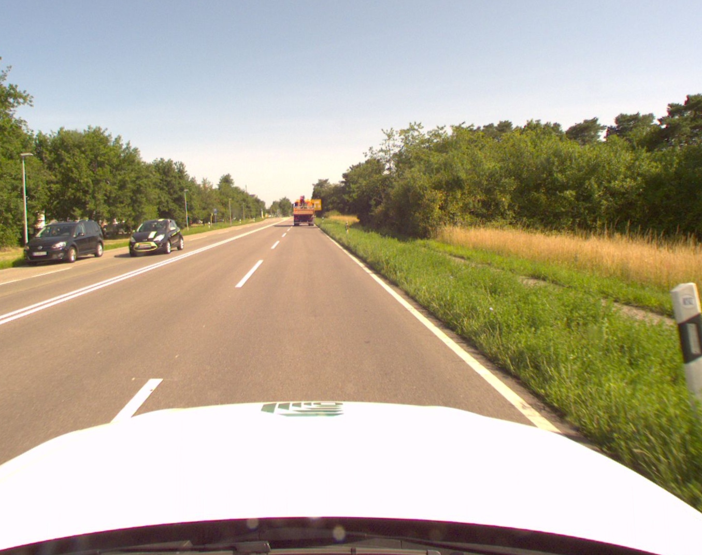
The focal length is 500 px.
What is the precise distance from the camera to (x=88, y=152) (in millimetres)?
41505

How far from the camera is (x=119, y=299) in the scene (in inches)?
353

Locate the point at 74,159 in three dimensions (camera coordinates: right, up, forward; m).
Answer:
(-26.14, 10.83, 43.56)

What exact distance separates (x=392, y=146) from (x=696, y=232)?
3481cm

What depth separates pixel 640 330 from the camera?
5.48 meters

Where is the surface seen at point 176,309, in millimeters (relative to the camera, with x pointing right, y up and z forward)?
(-2922, -509, 8135)

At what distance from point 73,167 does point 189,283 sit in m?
36.6

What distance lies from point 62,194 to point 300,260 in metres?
34.5

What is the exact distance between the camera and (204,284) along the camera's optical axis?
10.9m

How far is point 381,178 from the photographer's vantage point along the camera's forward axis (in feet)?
163

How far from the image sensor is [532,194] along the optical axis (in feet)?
81.2

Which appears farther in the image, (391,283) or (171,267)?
(171,267)

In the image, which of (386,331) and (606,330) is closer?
(606,330)

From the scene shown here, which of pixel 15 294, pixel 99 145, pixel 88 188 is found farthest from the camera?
pixel 99 145

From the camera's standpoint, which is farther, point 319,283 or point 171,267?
point 171,267

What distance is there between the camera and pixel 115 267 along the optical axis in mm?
15410

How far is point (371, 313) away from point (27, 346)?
4.61 meters

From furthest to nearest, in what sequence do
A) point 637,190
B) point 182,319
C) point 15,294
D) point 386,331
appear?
1. point 637,190
2. point 15,294
3. point 182,319
4. point 386,331

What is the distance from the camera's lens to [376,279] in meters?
11.7

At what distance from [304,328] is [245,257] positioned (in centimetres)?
1113

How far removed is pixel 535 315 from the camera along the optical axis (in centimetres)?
607

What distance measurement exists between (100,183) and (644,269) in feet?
142

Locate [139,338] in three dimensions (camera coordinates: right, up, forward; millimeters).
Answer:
(-2673, -746, 6136)
